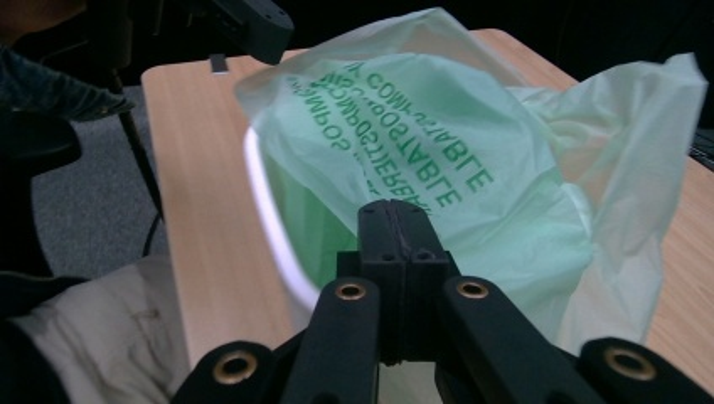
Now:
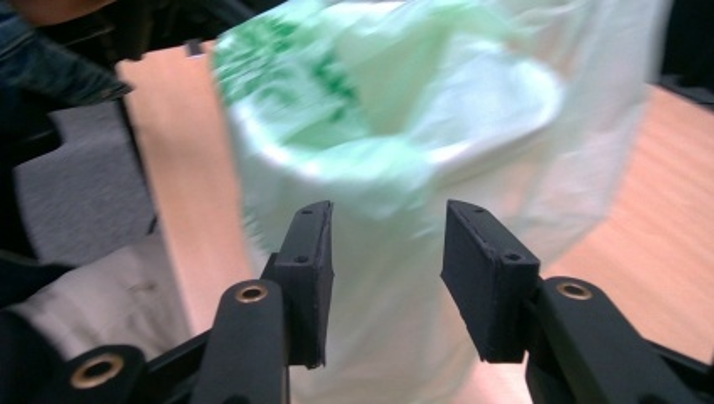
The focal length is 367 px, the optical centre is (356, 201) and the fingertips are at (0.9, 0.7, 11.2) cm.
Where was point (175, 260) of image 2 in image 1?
[182, 302]
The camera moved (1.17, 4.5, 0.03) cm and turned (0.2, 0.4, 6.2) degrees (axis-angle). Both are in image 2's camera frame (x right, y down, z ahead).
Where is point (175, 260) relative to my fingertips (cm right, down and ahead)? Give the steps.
Same point in image 1: (182, 302)
Lens distortion: small
Corrected for the turn = (182, 302) rotated by (-0.2, -0.4, -6.2) degrees = (191, 322)
Disparity in y = 322 - 260 = 62 px
Pixels from centre = 322 - 201 = 121 px
Depth = (focal length × move down - pixels from centre × move ahead) / disparity = (367 × 4.5 - 121 × 0.03) / 62 = (1651.5 - 3.63) / 62 = 1647.87 / 62 = 26.6 cm
Right of the camera = (x - centre x) × depth / focal length = (175 - 356) × 26.6 / 367 = -13.1 cm
Down from the camera = (y - centre y) × depth / focal length = (260 - 201) × 26.6 / 367 = 4.3 cm
From the fingertips = (right, down, depth) - fingertips = (-13.1, 4.3, 26.6) - (0.9, 0.7, 11.2) = (-14.0, 3.6, 15.4) cm
Is that point where the fingertips would close? no
